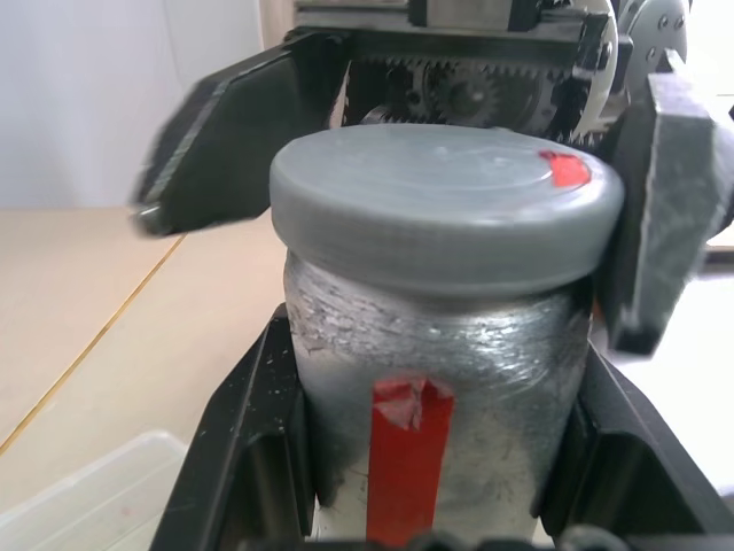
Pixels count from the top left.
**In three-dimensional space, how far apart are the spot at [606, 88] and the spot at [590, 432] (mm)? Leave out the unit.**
71

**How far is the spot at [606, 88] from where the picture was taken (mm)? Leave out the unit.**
93

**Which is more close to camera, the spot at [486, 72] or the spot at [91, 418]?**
spot at [486, 72]

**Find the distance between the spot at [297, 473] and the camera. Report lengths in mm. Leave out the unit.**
63

